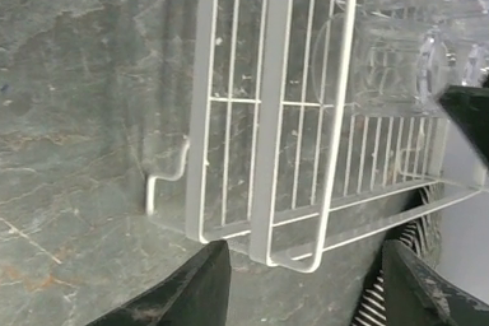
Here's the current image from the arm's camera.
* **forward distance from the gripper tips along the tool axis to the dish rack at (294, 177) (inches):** 8.8
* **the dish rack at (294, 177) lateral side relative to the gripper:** left
